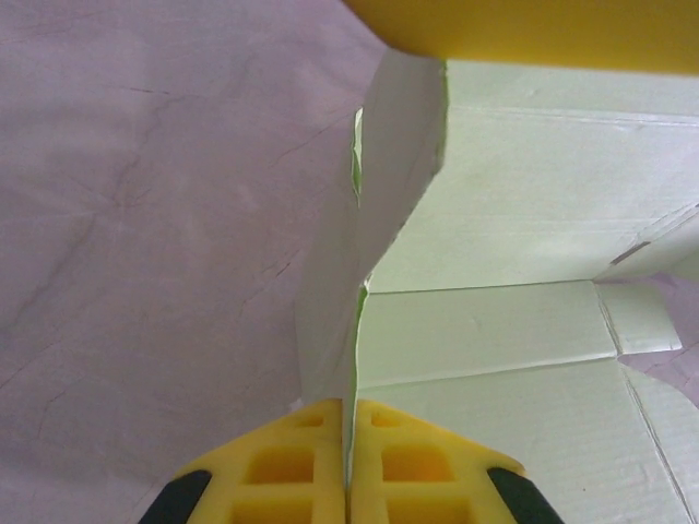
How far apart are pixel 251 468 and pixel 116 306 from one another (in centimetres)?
11.0

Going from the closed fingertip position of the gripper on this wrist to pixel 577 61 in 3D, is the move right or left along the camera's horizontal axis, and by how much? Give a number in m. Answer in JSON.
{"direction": "right", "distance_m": 0.021}

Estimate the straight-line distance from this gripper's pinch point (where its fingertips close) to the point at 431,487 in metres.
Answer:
0.04

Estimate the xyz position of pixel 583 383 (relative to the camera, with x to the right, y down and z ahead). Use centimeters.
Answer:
(10.8, 5.4, 19.1)

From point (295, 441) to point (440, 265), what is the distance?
12.1 centimetres

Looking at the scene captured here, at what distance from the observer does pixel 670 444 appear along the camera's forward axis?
0.19 metres

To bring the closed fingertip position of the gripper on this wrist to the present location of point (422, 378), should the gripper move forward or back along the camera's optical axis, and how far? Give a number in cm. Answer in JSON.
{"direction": "forward", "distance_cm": 7.8}

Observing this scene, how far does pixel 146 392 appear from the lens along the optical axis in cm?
14.2

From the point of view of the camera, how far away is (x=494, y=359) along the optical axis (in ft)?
0.60

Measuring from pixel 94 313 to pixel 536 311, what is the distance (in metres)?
0.19

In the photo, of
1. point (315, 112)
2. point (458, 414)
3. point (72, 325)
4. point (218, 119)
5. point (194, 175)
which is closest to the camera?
point (72, 325)

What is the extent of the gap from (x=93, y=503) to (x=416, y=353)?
12.0 cm

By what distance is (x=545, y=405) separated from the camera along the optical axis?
18.0cm

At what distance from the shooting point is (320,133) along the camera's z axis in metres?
0.23

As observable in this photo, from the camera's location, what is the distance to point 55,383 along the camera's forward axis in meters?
0.14

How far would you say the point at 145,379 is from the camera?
144 millimetres

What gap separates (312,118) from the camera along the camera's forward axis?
229 millimetres

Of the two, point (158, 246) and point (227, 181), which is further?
point (227, 181)

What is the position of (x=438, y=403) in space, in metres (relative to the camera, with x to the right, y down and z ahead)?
(0.037, 0.055, 0.167)

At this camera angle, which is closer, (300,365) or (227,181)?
(300,365)

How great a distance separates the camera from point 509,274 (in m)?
0.20

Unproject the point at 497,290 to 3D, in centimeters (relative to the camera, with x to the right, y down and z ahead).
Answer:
(7.3, 1.3, 20.4)

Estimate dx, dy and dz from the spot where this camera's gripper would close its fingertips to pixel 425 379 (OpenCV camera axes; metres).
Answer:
(0.032, 0.011, 0.078)

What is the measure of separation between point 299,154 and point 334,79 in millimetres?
68

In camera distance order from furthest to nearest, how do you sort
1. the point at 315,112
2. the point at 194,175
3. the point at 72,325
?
the point at 315,112, the point at 194,175, the point at 72,325

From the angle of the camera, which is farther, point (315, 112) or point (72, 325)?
point (315, 112)

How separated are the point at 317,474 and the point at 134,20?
25.5 centimetres
